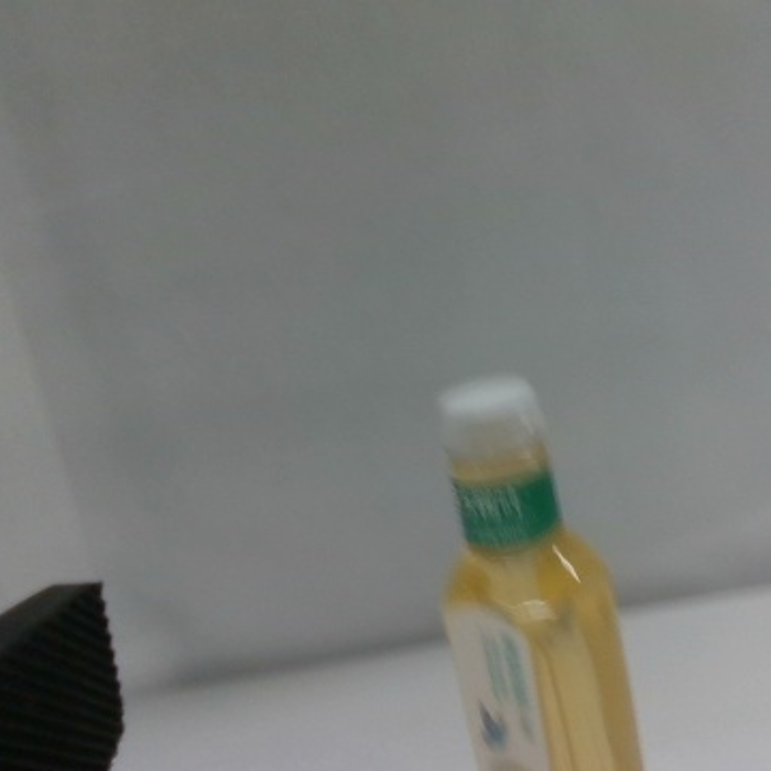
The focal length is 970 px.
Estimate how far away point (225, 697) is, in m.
0.612
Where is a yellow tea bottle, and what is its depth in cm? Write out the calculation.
Pixel: (525, 600)
Endpoints: (445, 594), (604, 567)
Size in pixels = √((604 − 445)² + (594 − 567)²) = 161 px
Actual size ≈ 6.4 cm
Depth = focal length × actual size / size in pixels = 970 × 6.4 / 161 = 38.6 cm
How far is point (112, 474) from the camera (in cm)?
59.8
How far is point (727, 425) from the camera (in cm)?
60.1
